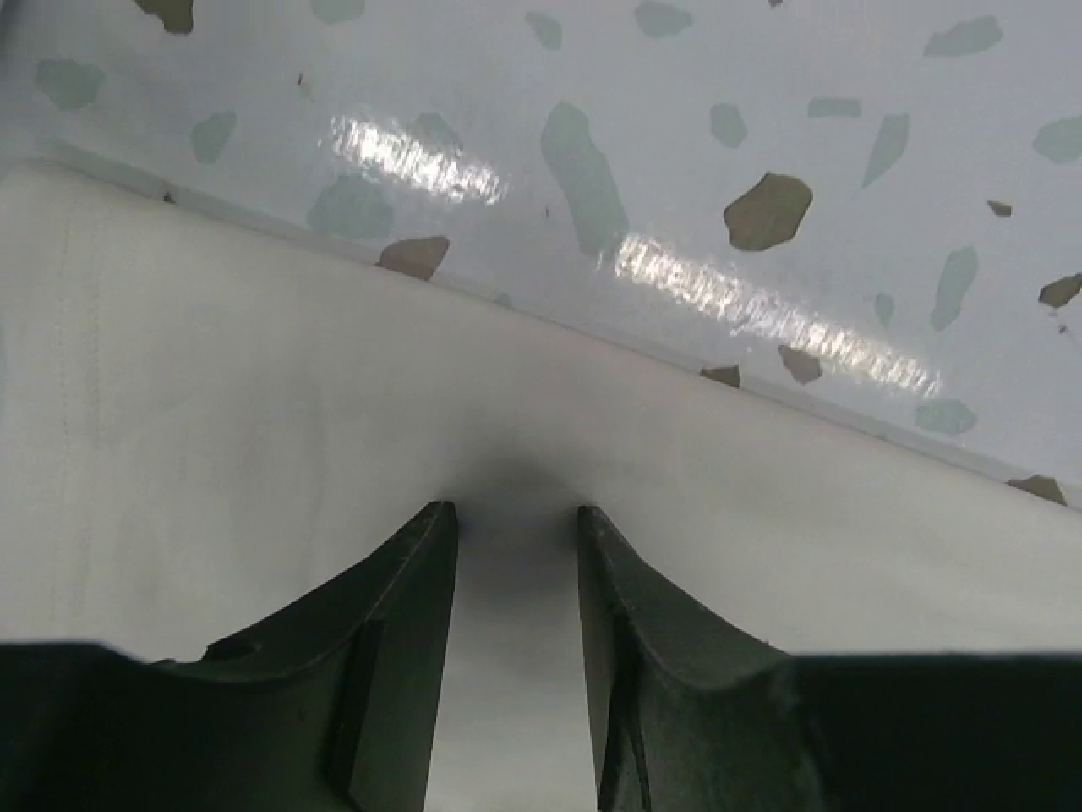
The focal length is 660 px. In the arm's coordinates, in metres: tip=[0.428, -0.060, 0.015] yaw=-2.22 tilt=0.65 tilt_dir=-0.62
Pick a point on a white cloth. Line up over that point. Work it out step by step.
White cloth: at (234, 405)
Where the gripper would land: (516, 515)
Error right in the image ≈ -0.062 m
Error up in the image ≈ 0.026 m
Image right, in the arm's axes = (cos(yaw), sin(yaw)) = (cos(-2.22), sin(-2.22)) = (-0.605, -0.797)
Image up, in the arm's axes = (-sin(yaw), cos(yaw)) = (0.797, -0.605)
Move = error right * image right + error up * image up = -0.062 * (-0.605, -0.797) + 0.026 * (0.797, -0.605) = (0.058, 0.034) m
Goal = tip + move = (0.428, -0.060) + (0.058, 0.034) = (0.486, -0.026) m
Distance to move = sqrt(0.058^2 + 0.034^2) = 0.067 m
Lined up already (within 0.02 m)? 0.067 >= 0.02, so no
